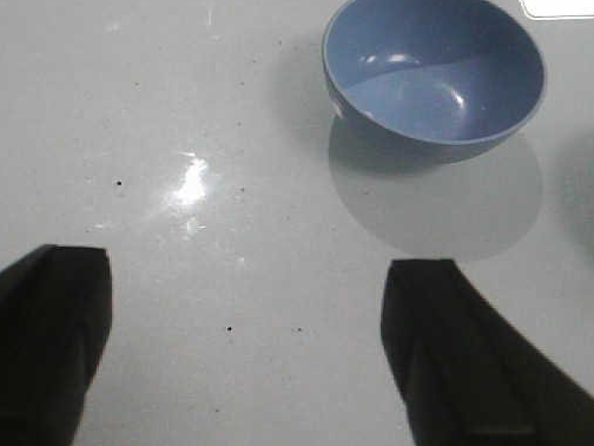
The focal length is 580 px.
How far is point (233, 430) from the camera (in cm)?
28.8
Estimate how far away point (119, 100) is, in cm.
40.4
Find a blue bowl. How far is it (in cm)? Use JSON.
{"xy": [435, 73], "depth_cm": 41.6}
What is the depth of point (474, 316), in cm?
9.1
